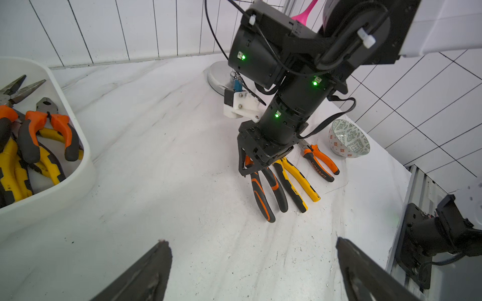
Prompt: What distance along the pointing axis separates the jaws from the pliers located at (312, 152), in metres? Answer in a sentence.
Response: The approach depth from the fingertips to the pliers located at (312, 152) is about 0.320 metres.

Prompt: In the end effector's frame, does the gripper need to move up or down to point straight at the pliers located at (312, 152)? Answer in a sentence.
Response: In the tool frame, the vertical direction toward the pliers located at (312, 152) is down.

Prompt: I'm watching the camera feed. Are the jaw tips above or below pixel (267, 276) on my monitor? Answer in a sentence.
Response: In the picture, the jaw tips are above pixel (267, 276).

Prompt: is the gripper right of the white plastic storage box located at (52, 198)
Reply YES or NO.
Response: YES

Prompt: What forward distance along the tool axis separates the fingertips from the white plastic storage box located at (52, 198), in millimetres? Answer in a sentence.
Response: The approach depth from the fingertips to the white plastic storage box located at (52, 198) is about 85 millimetres.

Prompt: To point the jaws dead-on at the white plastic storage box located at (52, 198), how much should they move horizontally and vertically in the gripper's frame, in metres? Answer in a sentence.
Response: To center the white plastic storage box located at (52, 198) on the tool axis, the gripper moves 0.221 metres to the left and 0.042 metres down.

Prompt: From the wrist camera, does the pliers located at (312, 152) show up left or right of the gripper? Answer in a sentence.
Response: In the photo, the pliers located at (312, 152) is found to the right of the gripper.

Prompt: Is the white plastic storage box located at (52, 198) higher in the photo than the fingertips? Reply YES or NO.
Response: YES.

